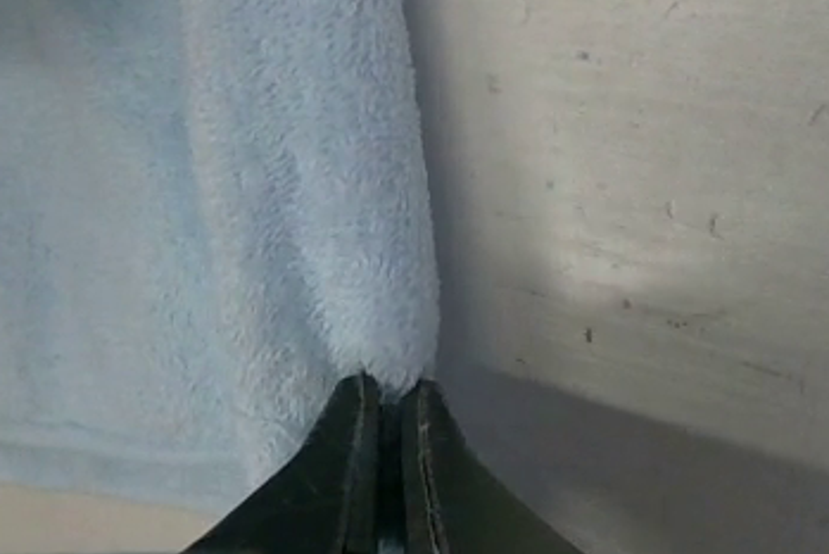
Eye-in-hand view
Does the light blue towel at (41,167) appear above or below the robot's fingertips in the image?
above
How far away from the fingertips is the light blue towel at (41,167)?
11.1 centimeters
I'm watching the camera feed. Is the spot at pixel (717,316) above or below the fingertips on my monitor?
above
